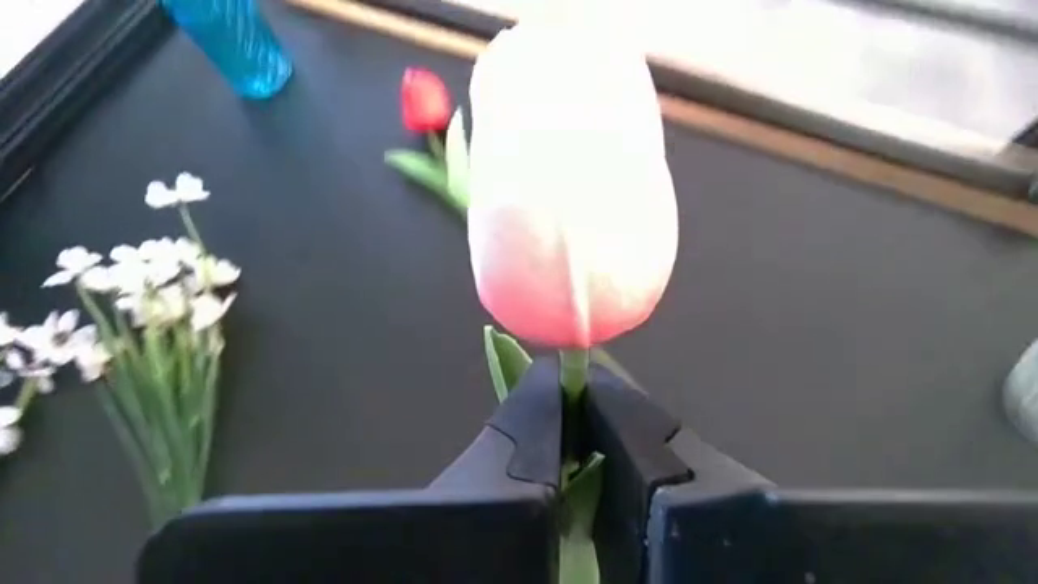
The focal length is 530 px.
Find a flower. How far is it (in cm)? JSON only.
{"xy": [571, 187], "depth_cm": 7.3}
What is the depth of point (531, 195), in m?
0.07
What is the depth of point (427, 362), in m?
0.34
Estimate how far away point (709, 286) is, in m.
0.34
